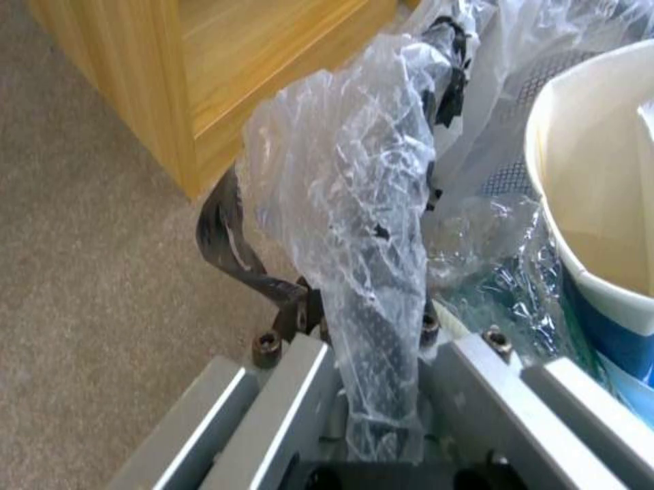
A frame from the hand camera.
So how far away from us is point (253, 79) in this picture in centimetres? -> 48.3
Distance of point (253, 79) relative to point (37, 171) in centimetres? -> 31.1
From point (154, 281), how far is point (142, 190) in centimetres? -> 11.3
